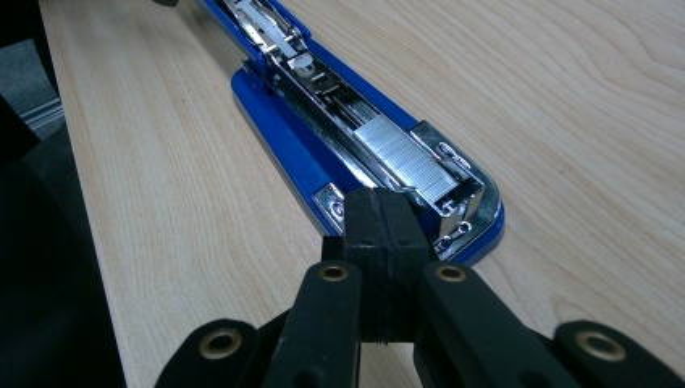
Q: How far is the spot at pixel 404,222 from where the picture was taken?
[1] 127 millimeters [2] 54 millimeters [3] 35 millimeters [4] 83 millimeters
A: [4]
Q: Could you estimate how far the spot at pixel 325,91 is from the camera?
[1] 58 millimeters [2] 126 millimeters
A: [2]
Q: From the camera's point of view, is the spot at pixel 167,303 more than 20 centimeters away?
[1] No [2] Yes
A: [1]
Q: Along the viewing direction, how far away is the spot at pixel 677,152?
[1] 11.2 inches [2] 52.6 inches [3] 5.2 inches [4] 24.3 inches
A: [3]
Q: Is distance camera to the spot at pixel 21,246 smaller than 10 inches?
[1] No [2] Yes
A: [2]
